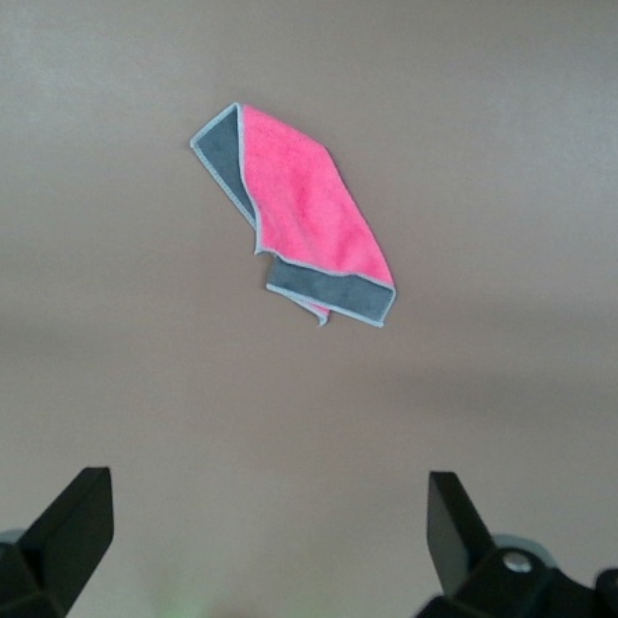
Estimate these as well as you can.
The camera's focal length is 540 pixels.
The object referred to as the towel is roughly 251 mm long.
The true width of the towel is 108 mm.
